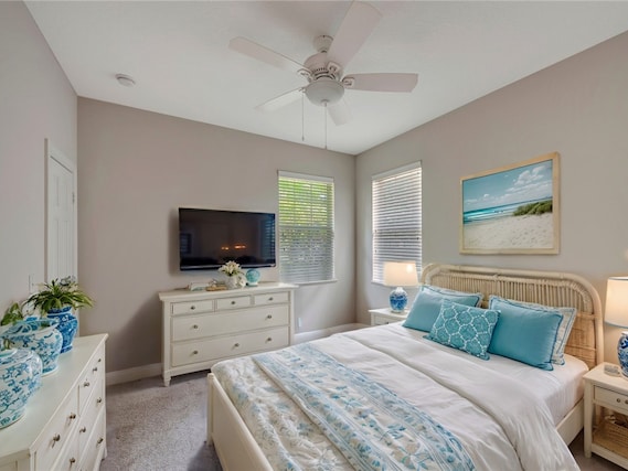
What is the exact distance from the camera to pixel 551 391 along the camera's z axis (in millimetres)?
1771

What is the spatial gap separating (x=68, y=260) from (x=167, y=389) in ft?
4.97

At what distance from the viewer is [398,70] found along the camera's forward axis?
8.12 feet

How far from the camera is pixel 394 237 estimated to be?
4.12 m

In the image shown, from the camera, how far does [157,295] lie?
3428 mm

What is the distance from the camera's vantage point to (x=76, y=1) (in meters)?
1.88

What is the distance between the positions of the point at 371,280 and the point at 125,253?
316cm

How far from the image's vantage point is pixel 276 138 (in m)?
4.16

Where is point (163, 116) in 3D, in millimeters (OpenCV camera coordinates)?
(-1681, -1343, 3487)

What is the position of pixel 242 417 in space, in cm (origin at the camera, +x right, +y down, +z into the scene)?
(-37, 96, 160)

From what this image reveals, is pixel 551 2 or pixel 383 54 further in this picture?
pixel 383 54

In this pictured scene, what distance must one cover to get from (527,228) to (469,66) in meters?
1.46

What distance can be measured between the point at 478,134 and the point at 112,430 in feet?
13.6

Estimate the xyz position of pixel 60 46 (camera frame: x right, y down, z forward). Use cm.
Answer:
(-186, -139, 231)

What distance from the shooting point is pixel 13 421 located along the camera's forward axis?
3.62ft

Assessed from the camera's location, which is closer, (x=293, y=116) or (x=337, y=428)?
(x=337, y=428)

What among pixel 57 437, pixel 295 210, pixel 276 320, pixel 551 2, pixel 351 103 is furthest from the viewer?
pixel 295 210

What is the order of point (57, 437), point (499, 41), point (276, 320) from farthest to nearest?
1. point (276, 320)
2. point (499, 41)
3. point (57, 437)

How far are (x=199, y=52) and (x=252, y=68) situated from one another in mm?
402

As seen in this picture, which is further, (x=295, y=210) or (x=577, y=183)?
(x=295, y=210)

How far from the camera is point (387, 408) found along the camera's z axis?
4.88 ft

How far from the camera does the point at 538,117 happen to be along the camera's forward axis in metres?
2.50

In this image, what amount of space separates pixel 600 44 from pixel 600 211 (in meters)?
1.22
